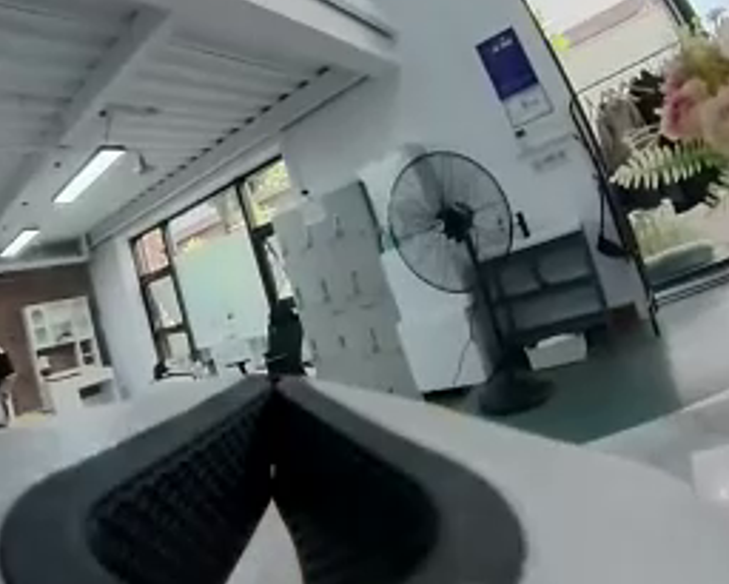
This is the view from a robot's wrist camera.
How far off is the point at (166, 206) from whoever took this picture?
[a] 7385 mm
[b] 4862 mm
b

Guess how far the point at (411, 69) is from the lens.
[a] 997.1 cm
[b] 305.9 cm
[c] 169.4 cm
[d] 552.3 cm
b

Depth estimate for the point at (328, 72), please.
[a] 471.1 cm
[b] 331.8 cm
b

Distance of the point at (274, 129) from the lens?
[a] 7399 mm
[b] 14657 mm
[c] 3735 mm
c

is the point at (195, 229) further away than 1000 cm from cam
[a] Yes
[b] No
b

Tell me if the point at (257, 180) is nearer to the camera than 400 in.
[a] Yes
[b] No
a

